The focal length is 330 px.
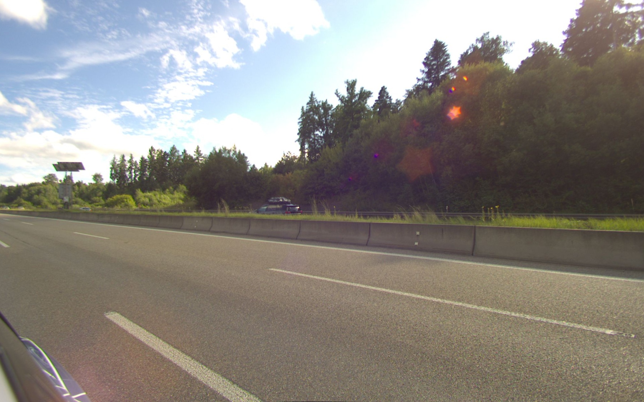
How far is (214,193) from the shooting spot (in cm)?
6151

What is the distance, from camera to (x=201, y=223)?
1962 centimetres

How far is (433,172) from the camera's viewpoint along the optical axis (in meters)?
33.4

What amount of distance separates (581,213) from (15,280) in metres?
31.1

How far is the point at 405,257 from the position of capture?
9.09 m

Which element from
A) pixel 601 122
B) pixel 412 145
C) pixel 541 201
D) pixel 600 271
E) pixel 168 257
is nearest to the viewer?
pixel 600 271

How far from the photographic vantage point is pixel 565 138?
25.5 metres

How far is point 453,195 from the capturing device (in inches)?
1189

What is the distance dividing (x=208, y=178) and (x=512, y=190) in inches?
1827

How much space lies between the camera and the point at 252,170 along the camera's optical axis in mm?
57929

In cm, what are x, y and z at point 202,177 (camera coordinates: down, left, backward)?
(-393, 2045, -5992)

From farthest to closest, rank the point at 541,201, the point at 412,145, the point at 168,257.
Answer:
the point at 412,145 > the point at 541,201 > the point at 168,257

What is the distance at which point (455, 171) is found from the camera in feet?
100

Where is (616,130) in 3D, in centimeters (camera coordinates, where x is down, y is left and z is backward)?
(-461, -2036, -2277)

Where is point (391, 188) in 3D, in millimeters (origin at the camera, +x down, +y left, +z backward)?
(-1228, -7962, -35639)

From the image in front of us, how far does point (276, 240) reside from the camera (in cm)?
1412

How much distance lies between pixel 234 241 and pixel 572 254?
11355 mm

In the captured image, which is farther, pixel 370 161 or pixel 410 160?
pixel 370 161

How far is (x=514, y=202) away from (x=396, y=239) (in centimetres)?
2168

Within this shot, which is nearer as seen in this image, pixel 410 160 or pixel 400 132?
pixel 410 160

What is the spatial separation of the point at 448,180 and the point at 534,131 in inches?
298

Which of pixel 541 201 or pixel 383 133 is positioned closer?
pixel 541 201

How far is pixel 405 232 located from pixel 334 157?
3519 centimetres
